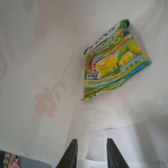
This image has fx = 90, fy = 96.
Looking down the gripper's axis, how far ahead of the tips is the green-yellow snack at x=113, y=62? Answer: 140 millimeters or so.
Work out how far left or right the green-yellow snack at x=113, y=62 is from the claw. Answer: It's 49 millimeters right.
